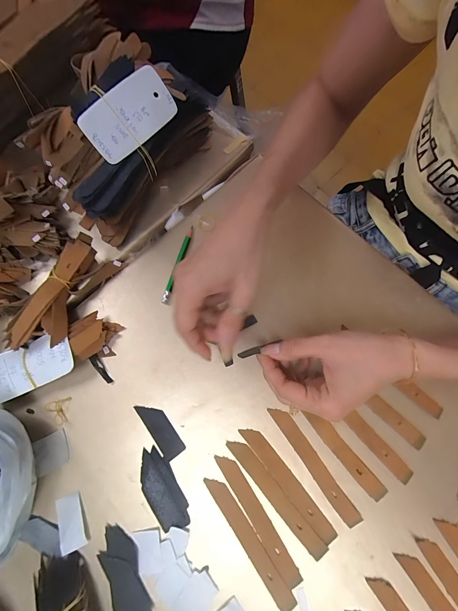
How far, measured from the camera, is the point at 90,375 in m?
0.316

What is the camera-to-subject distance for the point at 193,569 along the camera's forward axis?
266 mm

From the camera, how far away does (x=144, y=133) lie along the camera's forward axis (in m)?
0.320

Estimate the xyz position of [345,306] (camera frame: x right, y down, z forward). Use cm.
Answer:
(13.3, 0.1, 32.9)

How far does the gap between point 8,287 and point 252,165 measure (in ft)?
1.103

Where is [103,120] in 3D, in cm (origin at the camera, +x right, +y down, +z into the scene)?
(-13.1, -19.3, 29.9)

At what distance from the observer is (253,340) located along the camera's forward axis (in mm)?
320

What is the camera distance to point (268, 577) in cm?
26.3

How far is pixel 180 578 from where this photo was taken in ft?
0.864

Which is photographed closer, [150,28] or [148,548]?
[148,548]

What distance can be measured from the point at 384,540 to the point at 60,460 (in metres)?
0.328

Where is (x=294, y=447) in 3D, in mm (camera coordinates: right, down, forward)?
(67, 145, 293)

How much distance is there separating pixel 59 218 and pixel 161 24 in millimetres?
469

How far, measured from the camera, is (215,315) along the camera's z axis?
11.40 inches

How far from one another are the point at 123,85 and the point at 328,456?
0.436m

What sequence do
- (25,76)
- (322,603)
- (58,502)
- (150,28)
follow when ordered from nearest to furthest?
(322,603) < (58,502) < (25,76) < (150,28)

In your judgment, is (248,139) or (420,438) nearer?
(420,438)

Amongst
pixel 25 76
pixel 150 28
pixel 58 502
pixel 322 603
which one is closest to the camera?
pixel 322 603

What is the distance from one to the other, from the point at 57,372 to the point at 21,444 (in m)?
0.069

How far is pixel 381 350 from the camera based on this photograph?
0.760 feet

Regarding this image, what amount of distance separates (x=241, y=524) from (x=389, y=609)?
0.145m

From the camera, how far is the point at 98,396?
31.2 cm
